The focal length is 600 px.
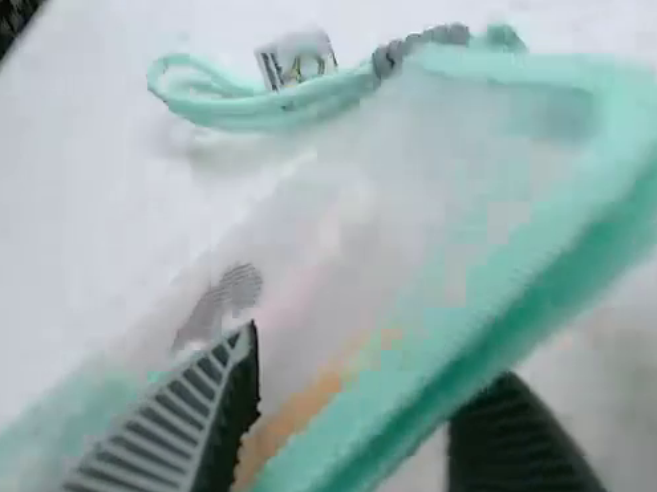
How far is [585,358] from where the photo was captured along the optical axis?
16.8 centimetres

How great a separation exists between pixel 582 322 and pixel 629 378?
17mm

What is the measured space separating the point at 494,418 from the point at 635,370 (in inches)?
3.26

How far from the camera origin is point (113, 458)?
0.296 ft

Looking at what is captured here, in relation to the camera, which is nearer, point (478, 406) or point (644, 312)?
point (478, 406)

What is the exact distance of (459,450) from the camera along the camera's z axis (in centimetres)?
9.6

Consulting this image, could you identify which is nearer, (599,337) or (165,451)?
(165,451)

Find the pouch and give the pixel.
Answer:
(469,170)

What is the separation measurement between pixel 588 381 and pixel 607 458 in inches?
0.74

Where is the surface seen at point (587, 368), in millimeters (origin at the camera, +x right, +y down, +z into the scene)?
(68, 32, 167)

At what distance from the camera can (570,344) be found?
0.170m

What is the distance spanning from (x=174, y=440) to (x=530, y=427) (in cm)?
5.6

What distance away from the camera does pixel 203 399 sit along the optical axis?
0.347ft

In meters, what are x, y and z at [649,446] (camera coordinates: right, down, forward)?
(0.079, 0.049, 0.157)

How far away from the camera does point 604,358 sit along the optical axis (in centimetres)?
16.7

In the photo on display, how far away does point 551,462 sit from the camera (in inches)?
3.60

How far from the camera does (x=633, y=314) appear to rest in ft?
0.548
